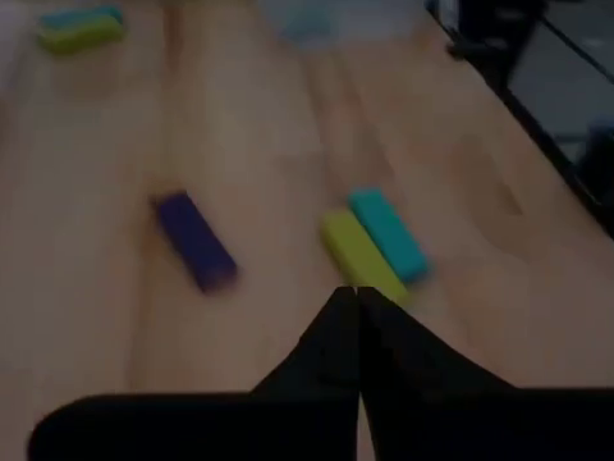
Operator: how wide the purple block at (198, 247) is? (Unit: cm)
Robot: 2.4 cm
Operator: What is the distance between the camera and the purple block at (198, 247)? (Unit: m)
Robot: 0.254 m
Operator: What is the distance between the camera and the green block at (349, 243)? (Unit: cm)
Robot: 26.4 cm
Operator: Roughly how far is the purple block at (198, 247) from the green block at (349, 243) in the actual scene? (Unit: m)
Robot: 0.094 m
